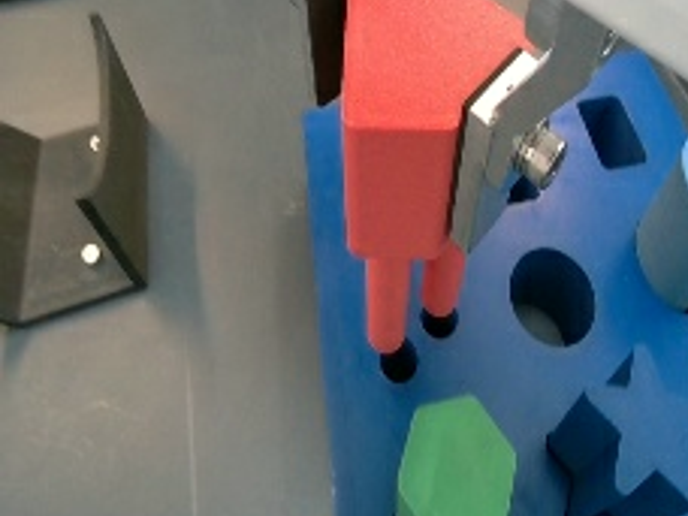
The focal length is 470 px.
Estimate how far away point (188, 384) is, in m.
0.277
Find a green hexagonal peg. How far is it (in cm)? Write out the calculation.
Position in the image: (457, 469)
Edge pixels: (398, 481), (510, 490)
Apparent size = √((510 − 398)² + (490 − 481)²) = 112 px
True size ≈ 3.7 cm
Distance from the camera = focal length × true size ÷ apparent size = 470 × 3.7 ÷ 112 = 15.5 cm
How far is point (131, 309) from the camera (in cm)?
29.8
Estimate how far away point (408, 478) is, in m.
0.156
